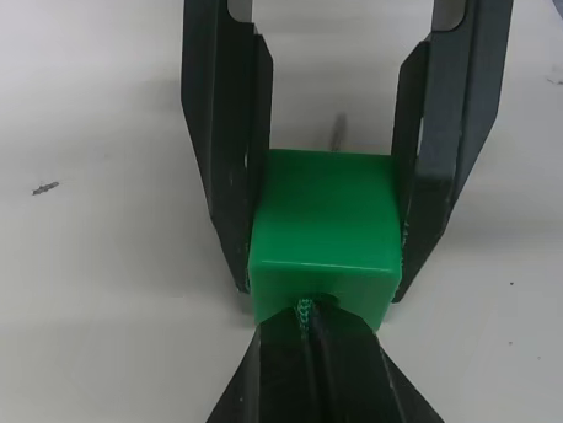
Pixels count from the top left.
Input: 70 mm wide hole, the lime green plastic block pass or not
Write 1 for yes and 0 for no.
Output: 1
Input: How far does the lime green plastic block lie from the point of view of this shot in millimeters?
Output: Around 88 mm.
